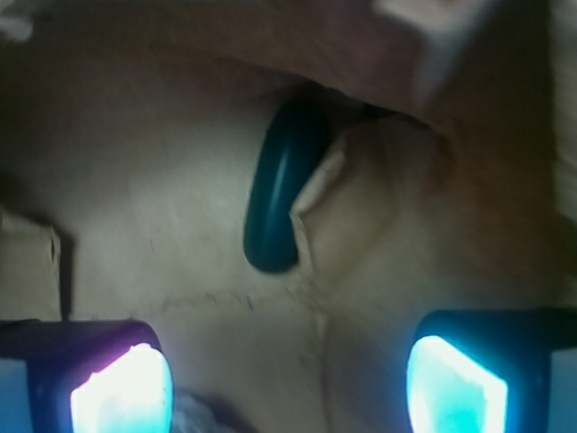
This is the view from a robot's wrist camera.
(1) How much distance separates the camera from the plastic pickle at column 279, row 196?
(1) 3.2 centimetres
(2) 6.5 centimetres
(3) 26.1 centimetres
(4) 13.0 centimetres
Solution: 4
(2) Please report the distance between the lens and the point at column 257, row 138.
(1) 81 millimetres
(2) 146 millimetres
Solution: 2
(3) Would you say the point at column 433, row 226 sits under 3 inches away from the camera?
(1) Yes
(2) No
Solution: 2
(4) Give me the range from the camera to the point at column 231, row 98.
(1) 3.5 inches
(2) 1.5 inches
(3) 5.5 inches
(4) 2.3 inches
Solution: 3
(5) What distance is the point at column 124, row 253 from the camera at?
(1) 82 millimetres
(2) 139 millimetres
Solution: 2
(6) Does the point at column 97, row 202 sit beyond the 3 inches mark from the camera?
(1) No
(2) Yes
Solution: 2
